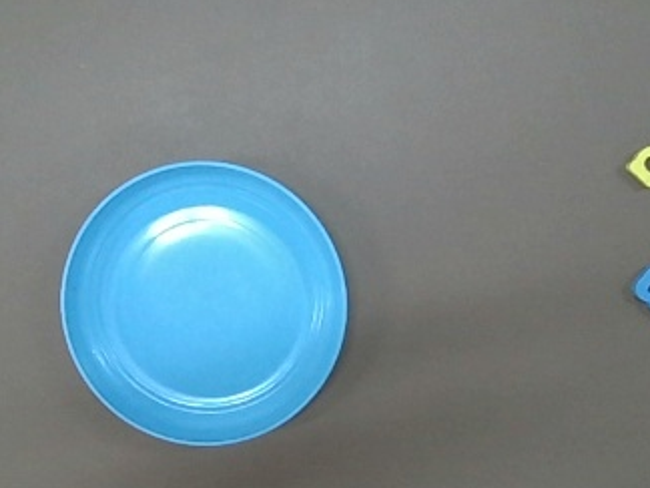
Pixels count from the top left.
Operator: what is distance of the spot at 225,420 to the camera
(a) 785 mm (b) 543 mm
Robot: b
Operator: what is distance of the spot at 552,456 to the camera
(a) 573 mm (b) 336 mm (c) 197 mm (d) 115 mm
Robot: a
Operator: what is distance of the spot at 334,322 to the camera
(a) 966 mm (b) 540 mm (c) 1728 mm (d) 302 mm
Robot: b
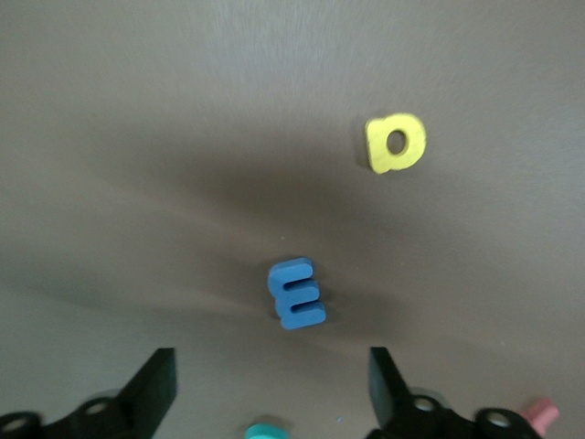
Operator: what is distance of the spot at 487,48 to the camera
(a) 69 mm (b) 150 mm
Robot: b
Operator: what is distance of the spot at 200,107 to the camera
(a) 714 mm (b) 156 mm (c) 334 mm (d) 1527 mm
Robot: b
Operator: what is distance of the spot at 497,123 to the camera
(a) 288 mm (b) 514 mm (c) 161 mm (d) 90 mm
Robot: c
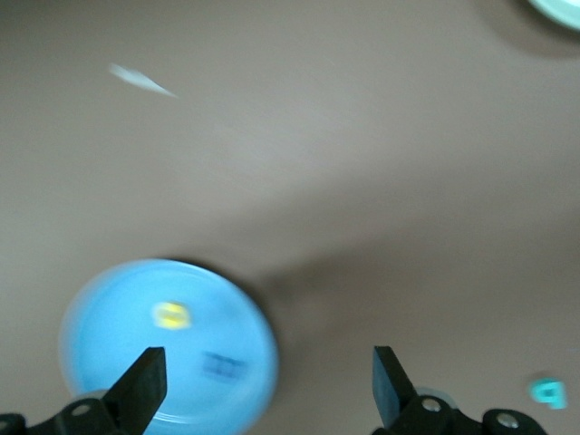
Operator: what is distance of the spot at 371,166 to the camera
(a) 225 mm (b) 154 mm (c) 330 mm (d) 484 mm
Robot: c
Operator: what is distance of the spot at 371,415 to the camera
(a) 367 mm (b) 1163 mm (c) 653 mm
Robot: a
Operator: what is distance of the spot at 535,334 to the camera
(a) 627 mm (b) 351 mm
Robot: b
